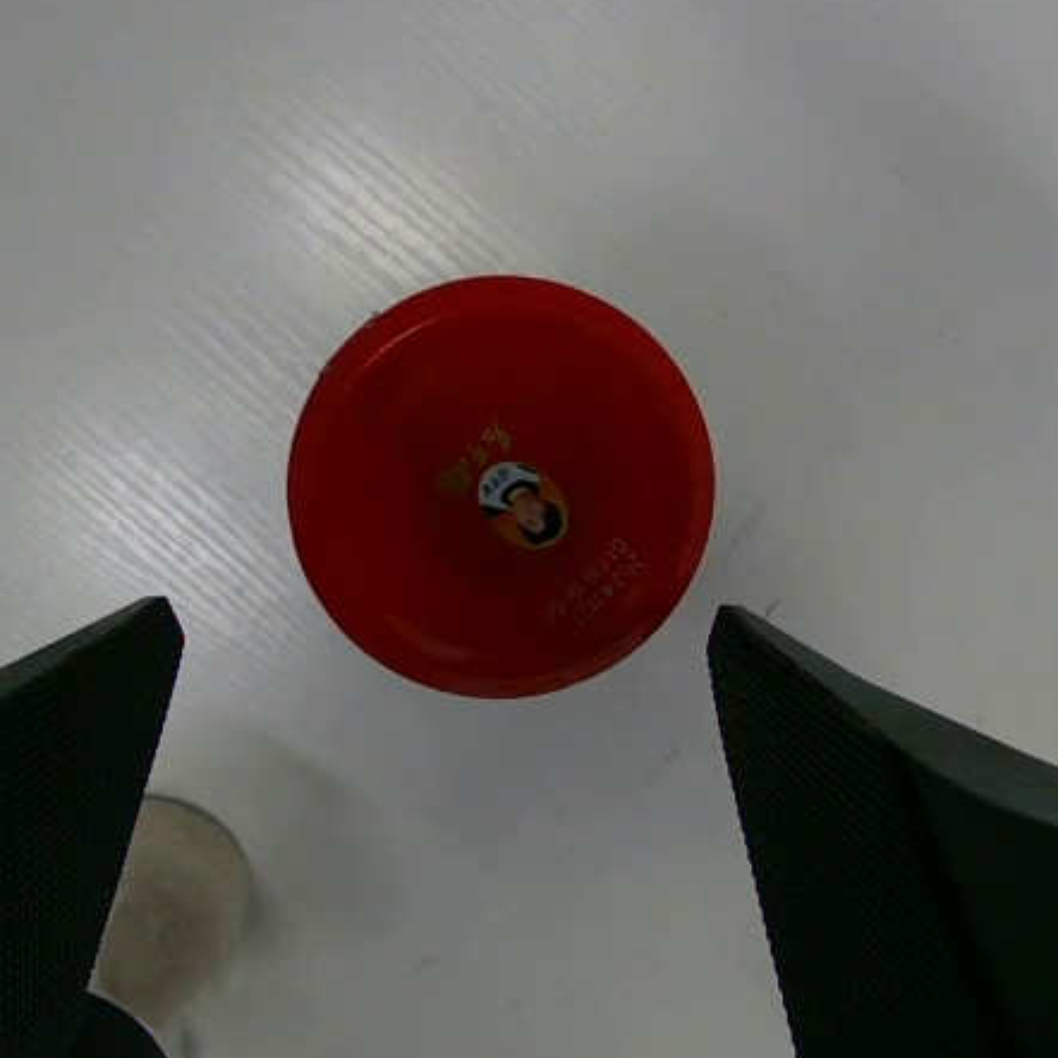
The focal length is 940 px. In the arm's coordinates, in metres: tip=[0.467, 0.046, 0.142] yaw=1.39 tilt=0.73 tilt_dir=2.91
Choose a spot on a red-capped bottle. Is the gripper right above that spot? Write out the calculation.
Red-capped bottle: pixel (499, 482)
Where the gripper would land: (437, 617)
Gap right in the picture ~ 0.008 m
Gap up in the picture ~ 0.023 m
Picture right, in the arm's axes = (cos(yaw), sin(yaw)) = (cos(1.39), sin(1.39)) = (0.180, 0.984)
Picture up, in the arm's axes = (-sin(yaw), cos(yaw)) = (-0.984, 0.180)
Move = gap right * picture right + gap up * picture up = 0.008 * (0.180, 0.984) + 0.023 * (-0.984, 0.180) = (-0.021, 0.012) m
Target = tip + move = (0.467, 0.046) + (-0.021, 0.012) = (0.446, 0.058) m
Distance to move = sqrt((-0.021)**2 + 0.012**2) = 0.024 m
Lined up (within 0.02 m)? 0.024 >= 0.02, so no
